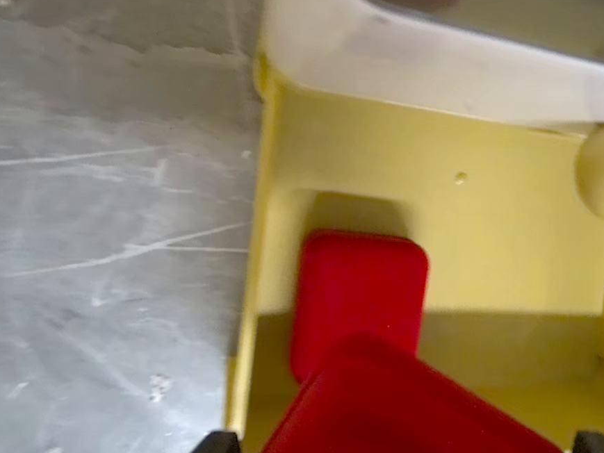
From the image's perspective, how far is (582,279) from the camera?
0.230 m

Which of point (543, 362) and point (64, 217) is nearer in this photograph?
point (64, 217)

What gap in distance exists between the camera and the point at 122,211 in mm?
202

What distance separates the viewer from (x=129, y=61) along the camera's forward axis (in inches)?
7.68

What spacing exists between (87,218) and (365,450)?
0.508ft

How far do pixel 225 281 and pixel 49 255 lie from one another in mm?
64

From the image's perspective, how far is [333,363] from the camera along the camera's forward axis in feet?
0.296

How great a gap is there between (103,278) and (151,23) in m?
0.096

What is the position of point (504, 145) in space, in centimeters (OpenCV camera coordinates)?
(10.2, -3.8, 21.6)

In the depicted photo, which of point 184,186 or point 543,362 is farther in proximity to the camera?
point 543,362

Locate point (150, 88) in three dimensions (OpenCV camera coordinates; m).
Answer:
(-0.057, -0.052, 0.197)

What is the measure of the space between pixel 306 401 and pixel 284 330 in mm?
124

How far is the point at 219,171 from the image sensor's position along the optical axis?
20.5cm

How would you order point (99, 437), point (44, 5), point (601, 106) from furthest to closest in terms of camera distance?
1. point (99, 437)
2. point (44, 5)
3. point (601, 106)

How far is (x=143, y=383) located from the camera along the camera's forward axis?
0.213 meters

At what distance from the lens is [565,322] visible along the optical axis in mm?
232

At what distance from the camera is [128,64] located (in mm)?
195

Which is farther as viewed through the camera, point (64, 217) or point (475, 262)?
point (475, 262)

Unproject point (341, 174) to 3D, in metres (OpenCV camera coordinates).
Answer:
(0.019, -0.023, 0.209)

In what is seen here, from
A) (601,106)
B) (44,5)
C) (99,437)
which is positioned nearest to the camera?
(601,106)

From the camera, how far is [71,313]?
0.205 meters

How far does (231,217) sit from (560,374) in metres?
0.188

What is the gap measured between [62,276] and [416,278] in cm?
13.8
